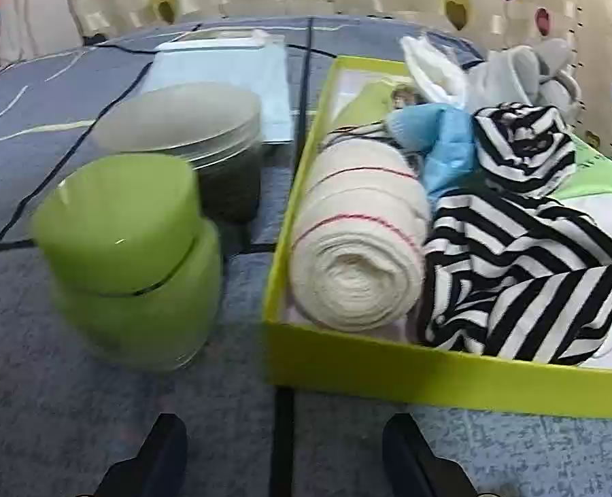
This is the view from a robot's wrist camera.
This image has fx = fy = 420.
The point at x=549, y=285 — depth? About 0.117 meters from the camera.
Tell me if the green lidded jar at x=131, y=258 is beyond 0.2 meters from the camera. No.
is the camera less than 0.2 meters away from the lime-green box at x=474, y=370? Yes.
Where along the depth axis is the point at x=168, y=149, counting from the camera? 0.132 meters.
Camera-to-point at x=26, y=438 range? Somewhere near 0.108 meters.
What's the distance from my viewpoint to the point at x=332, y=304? That's 0.127 meters.
